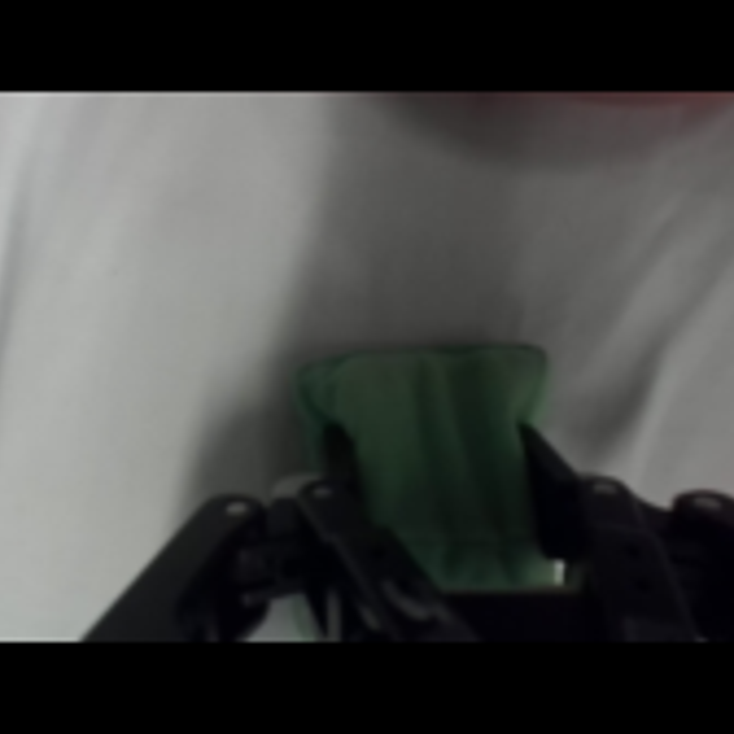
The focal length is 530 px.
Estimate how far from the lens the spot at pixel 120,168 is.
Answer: 15.5 centimeters
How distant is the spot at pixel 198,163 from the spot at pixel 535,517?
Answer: 13.7 centimeters
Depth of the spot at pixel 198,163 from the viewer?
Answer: 15.7 centimeters
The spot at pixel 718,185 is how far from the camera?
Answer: 17.4 centimeters
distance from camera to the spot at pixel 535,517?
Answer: 12.9 centimeters
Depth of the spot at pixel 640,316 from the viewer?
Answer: 17.8 centimeters
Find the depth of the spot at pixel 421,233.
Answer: 16.7 centimeters
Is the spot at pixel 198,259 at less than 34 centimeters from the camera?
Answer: Yes
